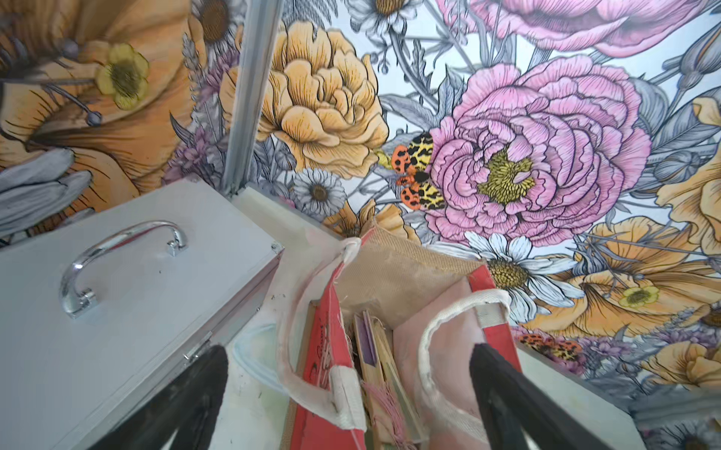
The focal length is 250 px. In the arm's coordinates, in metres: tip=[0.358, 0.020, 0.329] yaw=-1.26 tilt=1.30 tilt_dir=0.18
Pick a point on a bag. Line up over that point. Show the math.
Bag: at (391, 278)
Where the gripper would land: (266, 431)
Gap right in the picture ≈ 0.140 m
Gap up in the picture ≈ 0.171 m
Picture right, in the arm's axes = (cos(yaw), sin(yaw)) = (cos(-1.26), sin(-1.26)) = (0.306, -0.952)
Picture up, in the arm's axes = (-sin(yaw), cos(yaw)) = (0.952, 0.306)
Move = gap right × picture right + gap up × picture up = 0.140 × (0.306, -0.952) + 0.171 × (0.952, 0.306) = (0.206, -0.081) m
Target = tip + move = (0.358, 0.020) + (0.206, -0.081) = (0.564, -0.061) m
Length of the move = √(0.206² + (-0.081)²) = 0.221 m
Lined up already (within 0.02 m)? 0.221 ≥ 0.02, so no
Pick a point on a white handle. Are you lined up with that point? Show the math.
White handle: at (466, 422)
Where the gripper would land: (266, 431)
Gap right in the picture ≈ 0.193 m
Gap up in the picture ≈ 0.014 m
Picture right, in the arm's axes = (cos(yaw), sin(yaw)) = (cos(-1.26), sin(-1.26)) = (0.306, -0.952)
Picture up, in the arm's axes = (-sin(yaw), cos(yaw)) = (0.952, 0.306)
Move = gap right × picture right + gap up × picture up = 0.193 × (0.306, -0.952) + 0.014 × (0.952, 0.306) = (0.072, -0.179) m
Target = tip + move = (0.358, 0.020) + (0.072, -0.179) = (0.430, -0.159) m
Length of the move = √(0.072² + (-0.179)²) = 0.193 m
Lined up (within 0.02 m)? 0.193 ≥ 0.02, so no
